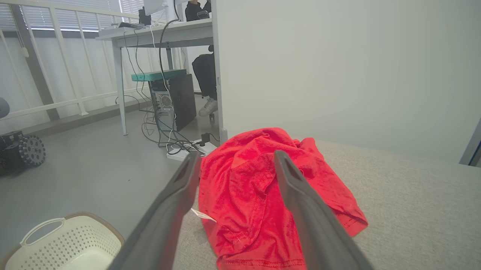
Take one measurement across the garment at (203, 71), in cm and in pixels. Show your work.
Physical size ≈ 33.3 cm
Edges: (202, 54), (205, 96)
Size in pixels = sqrt((205 - 202)^2 + (96 - 54)^2) = 42 px
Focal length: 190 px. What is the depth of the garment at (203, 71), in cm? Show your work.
Distance from the camera = focal length * physical size / size in pixels = 190 * 33.3 / 42 = 150.6 cm
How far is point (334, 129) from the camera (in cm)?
75.3
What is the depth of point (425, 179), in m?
0.316
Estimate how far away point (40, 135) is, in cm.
151.1
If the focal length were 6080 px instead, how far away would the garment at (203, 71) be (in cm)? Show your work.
Distance from the camera = focal length * physical size / size in pixels = 6080 * 33.3 / 42 = 4820.6 cm
